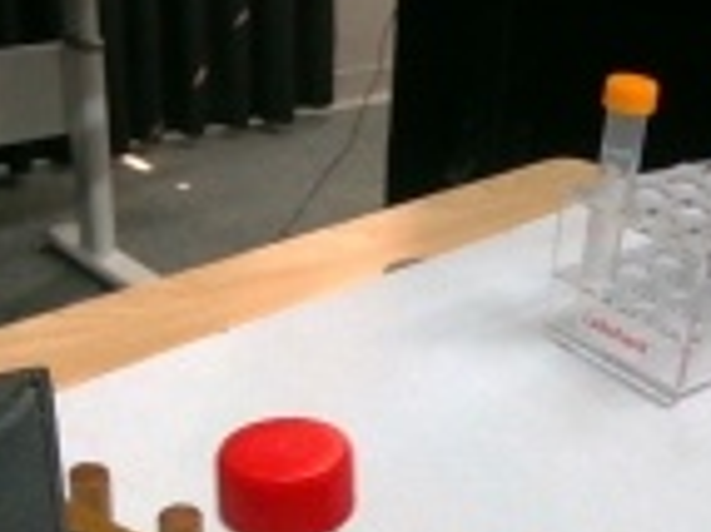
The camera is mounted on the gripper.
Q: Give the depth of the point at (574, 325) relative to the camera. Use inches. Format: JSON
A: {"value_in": 19.3}
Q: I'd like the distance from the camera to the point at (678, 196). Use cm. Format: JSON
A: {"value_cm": 47.8}
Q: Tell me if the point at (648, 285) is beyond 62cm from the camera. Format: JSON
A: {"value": false}
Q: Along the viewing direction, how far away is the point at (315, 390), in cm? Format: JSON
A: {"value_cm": 44.5}
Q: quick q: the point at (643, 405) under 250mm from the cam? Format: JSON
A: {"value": false}
